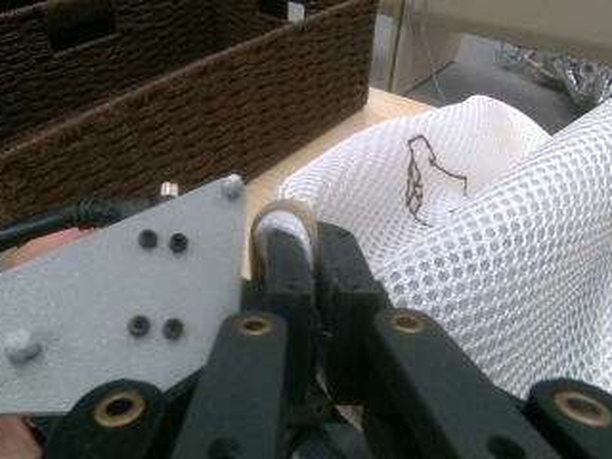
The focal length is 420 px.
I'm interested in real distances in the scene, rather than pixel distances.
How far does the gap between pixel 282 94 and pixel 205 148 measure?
90 millimetres

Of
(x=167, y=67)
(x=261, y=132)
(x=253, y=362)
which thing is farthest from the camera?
(x=167, y=67)

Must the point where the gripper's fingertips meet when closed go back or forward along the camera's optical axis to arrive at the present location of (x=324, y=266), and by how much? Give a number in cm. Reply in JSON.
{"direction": "back", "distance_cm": 2.1}

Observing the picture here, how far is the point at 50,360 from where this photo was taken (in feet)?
0.28

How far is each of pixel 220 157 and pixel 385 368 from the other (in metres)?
0.29

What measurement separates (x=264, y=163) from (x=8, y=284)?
301 millimetres

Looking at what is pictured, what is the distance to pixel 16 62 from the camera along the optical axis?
0.39m

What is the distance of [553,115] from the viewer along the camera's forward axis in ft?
5.23

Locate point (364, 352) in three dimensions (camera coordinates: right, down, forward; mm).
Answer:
(11, 23, 79)

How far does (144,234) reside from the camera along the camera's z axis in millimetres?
102

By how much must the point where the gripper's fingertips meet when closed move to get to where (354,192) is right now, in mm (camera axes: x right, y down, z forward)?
(23, -23, 79)

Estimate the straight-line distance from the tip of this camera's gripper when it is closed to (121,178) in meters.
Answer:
0.20

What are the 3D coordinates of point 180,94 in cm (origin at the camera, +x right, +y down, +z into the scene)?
(-8.7, -9.4, 28.1)

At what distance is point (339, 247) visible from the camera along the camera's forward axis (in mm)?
97

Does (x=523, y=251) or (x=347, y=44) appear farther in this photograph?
(x=347, y=44)

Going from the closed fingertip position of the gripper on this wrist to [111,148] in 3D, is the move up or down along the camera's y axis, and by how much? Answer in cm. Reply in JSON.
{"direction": "up", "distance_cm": 5.9}

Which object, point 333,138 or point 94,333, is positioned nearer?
point 94,333

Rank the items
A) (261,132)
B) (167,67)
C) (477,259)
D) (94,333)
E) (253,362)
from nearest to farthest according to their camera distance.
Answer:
(253,362), (94,333), (477,259), (261,132), (167,67)

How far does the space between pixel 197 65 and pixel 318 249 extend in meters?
0.23

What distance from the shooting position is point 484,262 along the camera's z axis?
113 mm

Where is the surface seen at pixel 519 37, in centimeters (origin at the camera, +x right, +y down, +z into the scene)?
(66.1, -60.1, 135.3)

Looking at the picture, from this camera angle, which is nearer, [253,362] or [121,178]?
[253,362]

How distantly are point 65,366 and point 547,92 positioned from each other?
78.47 inches

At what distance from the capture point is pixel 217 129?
319 mm

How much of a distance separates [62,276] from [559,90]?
201.3 cm

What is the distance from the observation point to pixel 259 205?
356 millimetres

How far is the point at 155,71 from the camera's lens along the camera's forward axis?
51.2 centimetres
